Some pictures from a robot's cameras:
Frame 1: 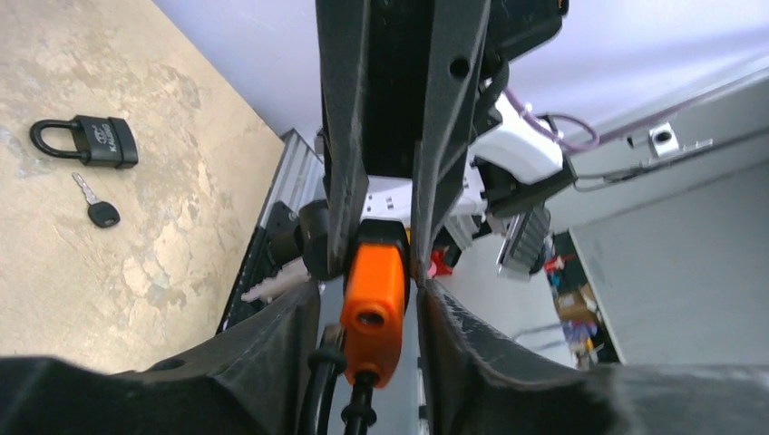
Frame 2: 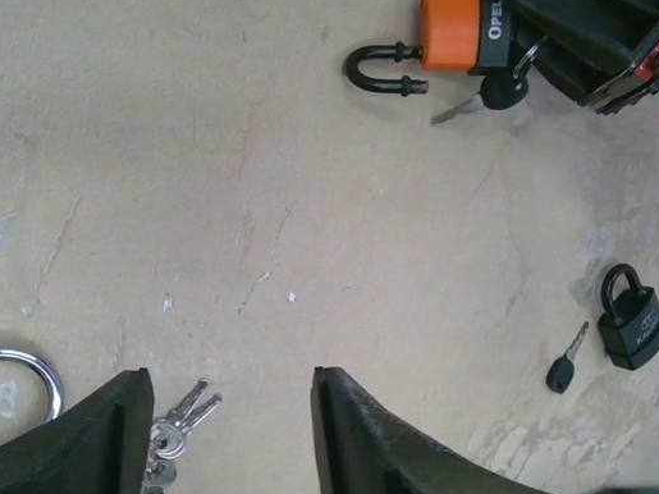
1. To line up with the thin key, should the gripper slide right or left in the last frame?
Right.
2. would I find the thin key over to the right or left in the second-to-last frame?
Left.
